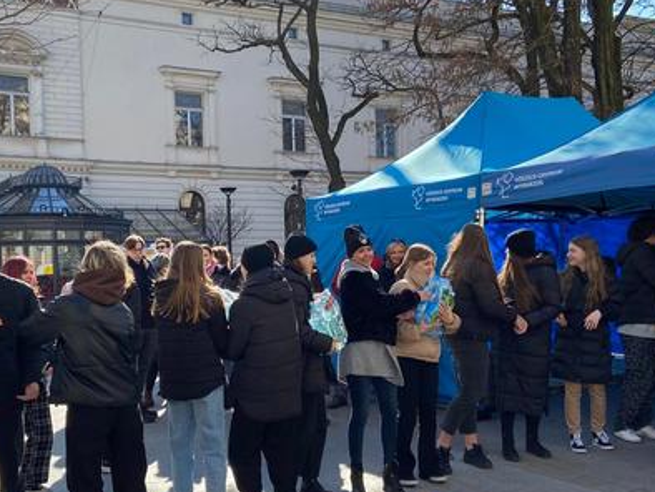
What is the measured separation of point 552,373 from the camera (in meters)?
6.86

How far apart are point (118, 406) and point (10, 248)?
69.6ft

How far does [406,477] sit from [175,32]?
29.6 m

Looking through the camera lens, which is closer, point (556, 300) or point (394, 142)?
point (556, 300)

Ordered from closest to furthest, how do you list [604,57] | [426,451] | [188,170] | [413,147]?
[426,451], [604,57], [188,170], [413,147]

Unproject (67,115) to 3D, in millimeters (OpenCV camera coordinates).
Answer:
(-10031, -5022, 29878)

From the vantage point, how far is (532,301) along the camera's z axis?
6.39 meters

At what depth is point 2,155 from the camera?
93.0 feet

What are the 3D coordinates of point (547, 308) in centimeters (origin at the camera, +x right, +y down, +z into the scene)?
(175, 50, 635)

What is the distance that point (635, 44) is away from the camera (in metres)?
21.2

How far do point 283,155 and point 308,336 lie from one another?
1208 inches

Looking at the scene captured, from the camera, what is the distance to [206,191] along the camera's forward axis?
33.2 metres

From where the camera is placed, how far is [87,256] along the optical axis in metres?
4.08

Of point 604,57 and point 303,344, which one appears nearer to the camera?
point 303,344

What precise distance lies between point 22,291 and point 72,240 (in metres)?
20.6

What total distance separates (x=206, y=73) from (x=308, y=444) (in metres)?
29.8

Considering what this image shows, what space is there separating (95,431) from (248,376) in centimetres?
101

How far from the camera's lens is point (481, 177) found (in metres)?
8.03

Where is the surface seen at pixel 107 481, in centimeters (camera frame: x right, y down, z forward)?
(-170, 182, 585)

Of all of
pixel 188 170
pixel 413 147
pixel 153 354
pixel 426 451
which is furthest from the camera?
pixel 413 147

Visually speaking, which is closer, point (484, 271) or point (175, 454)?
point (175, 454)

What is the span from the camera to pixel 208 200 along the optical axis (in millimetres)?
33150

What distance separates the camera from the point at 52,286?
70.9 feet
